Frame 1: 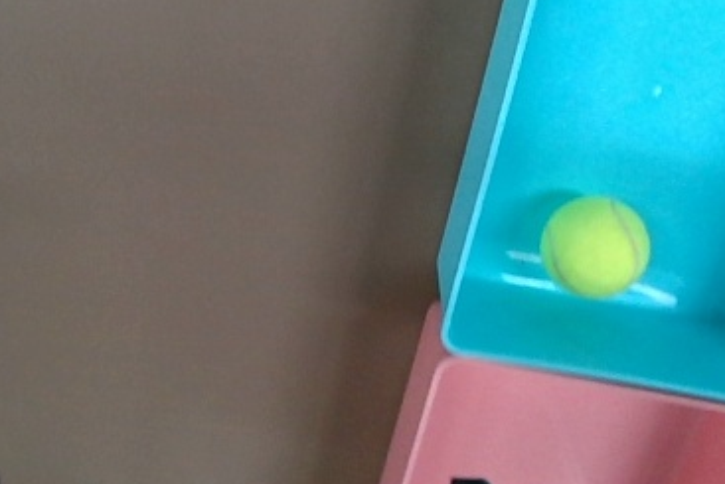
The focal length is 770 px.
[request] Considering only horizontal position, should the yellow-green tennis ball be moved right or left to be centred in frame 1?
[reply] left
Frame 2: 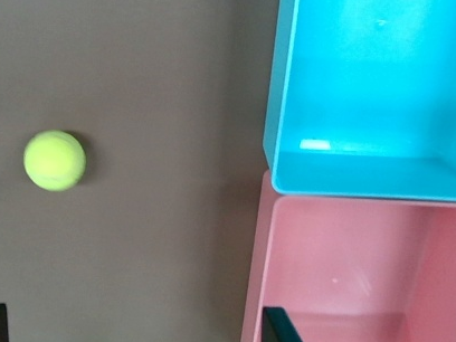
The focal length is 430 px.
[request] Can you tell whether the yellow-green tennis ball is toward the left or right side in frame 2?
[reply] left
